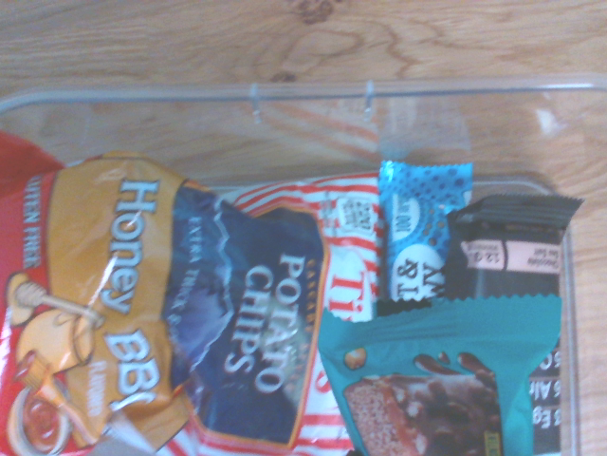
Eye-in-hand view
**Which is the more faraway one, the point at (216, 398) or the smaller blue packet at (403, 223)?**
The smaller blue packet at (403, 223).

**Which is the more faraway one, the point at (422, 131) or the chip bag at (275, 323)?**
The point at (422, 131).

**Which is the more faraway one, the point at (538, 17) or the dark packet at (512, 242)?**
The point at (538, 17).

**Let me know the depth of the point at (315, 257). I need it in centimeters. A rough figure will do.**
Roughly 23 centimeters.

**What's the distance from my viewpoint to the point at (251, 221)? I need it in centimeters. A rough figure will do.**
Roughly 22 centimeters.

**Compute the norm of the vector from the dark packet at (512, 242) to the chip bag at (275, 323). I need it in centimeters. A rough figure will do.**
Roughly 10 centimeters.

